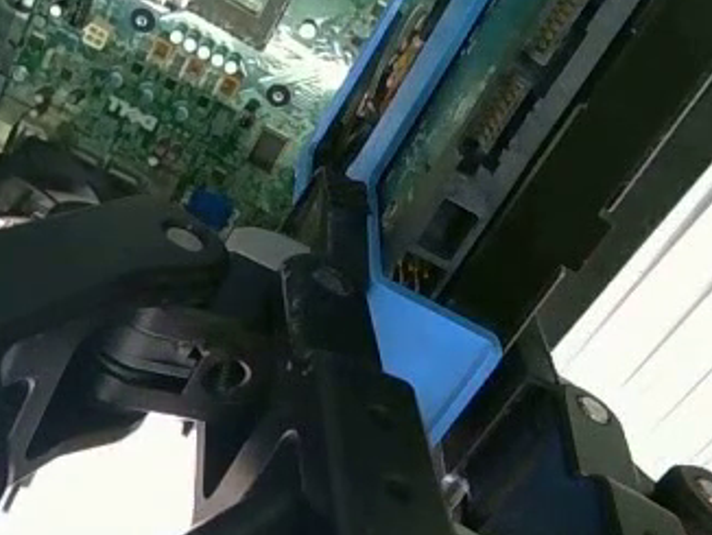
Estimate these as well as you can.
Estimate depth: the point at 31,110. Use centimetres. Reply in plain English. From the viewpoint of this photo, the point at 31,110 is 44.9 cm away.
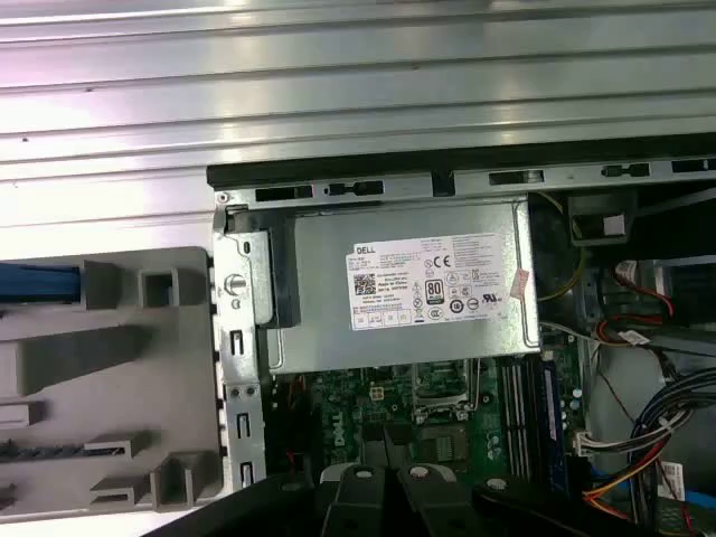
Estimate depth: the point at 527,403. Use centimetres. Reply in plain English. From the viewpoint of this photo, the point at 527,403 is 35.5 cm away.
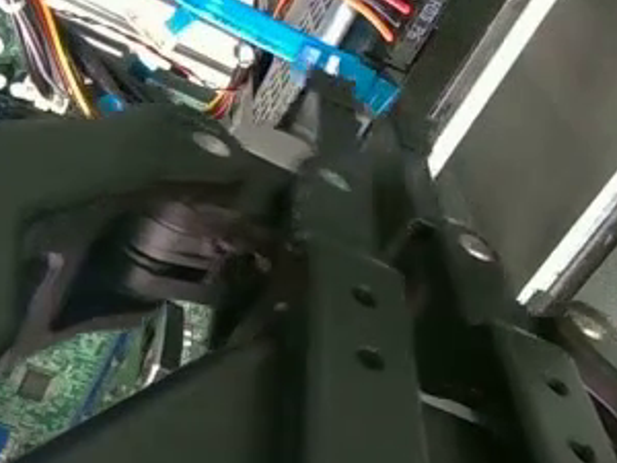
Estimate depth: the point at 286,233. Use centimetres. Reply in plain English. From the viewpoint of this photo, the point at 286,233 is 10.9 cm away.
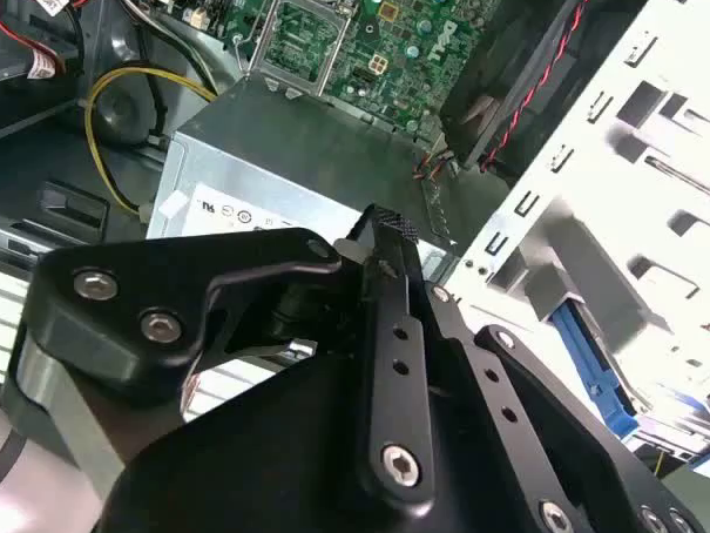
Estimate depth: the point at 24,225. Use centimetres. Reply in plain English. From the viewpoint of this photo, the point at 24,225 is 22.6 cm away.
